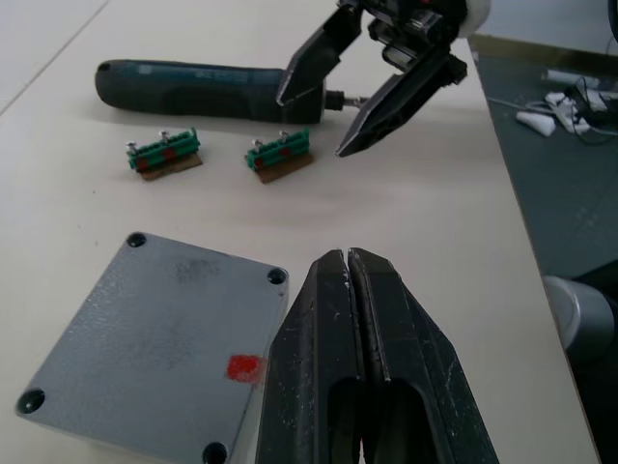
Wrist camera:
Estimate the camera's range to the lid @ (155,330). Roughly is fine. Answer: About 5 inches
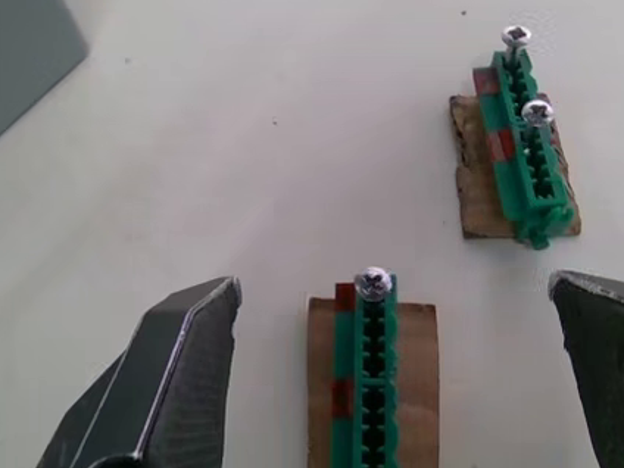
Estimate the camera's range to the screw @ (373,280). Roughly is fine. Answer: About 5 inches
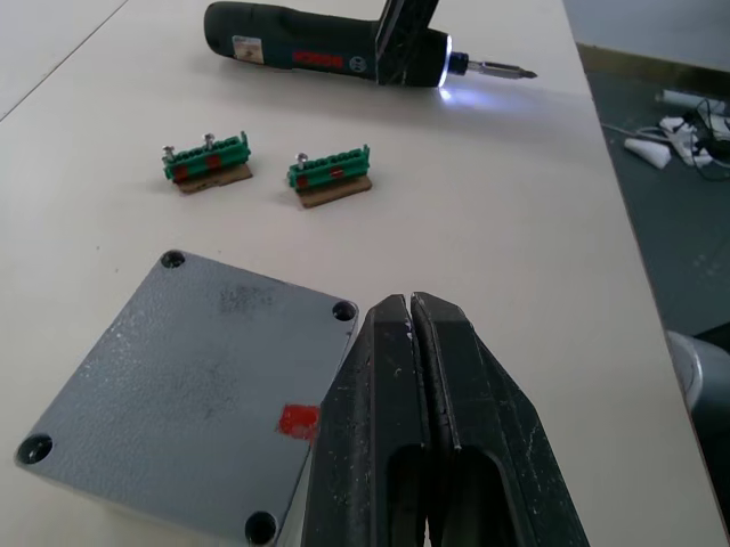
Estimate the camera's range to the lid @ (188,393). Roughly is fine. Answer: About 5 inches
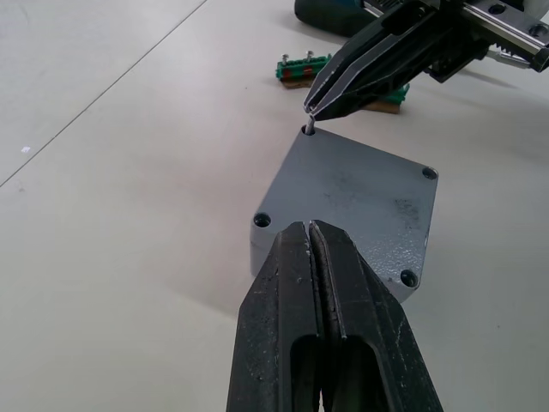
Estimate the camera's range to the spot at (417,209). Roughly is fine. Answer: About 6 inches
